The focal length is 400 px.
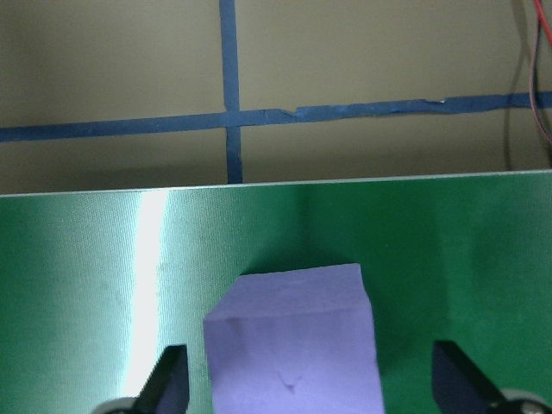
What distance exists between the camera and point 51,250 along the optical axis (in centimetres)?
20.9

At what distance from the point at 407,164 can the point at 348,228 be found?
85 millimetres

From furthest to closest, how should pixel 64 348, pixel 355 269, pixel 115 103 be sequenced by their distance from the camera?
pixel 115 103, pixel 64 348, pixel 355 269

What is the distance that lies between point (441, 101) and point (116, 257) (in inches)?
8.14

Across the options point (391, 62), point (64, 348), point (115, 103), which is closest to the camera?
point (64, 348)

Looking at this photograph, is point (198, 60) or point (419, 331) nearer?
point (419, 331)

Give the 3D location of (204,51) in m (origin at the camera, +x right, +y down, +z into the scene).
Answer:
(-0.048, -0.101, 0.259)

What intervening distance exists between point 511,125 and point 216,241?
187mm

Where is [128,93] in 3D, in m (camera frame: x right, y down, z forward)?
(-0.101, -0.076, 0.268)

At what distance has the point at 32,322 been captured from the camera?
0.21 meters

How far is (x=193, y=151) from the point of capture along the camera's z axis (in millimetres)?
266

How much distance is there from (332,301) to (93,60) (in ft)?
0.76

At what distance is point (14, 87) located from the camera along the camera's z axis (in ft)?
0.92

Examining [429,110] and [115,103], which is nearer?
[429,110]

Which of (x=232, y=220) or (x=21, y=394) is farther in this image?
(x=21, y=394)

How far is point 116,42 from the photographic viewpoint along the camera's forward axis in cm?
26.6

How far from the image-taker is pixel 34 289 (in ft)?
0.70

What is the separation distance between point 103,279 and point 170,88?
0.429ft

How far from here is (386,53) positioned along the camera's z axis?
244 mm

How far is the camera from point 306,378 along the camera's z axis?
0.468 ft

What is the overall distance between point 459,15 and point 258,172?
15.4cm

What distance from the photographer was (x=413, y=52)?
0.24m

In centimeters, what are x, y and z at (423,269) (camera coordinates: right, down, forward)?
(6.7, 2.9, 18.5)
